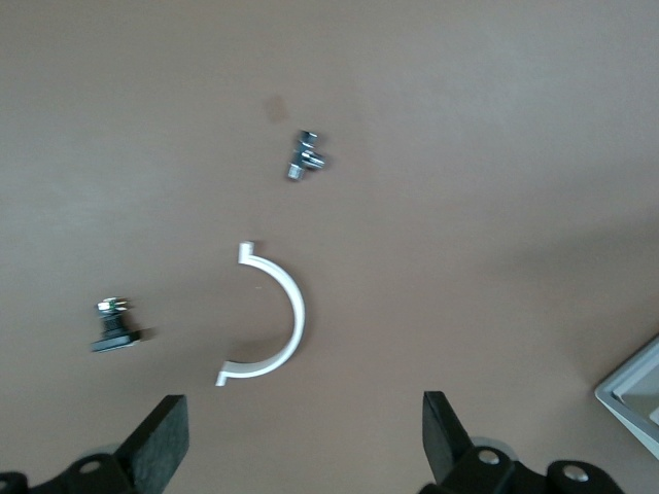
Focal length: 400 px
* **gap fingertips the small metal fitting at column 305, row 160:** 34.9 cm
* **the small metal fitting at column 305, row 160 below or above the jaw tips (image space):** above
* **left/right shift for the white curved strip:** left 12.1 cm
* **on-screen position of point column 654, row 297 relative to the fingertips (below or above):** above
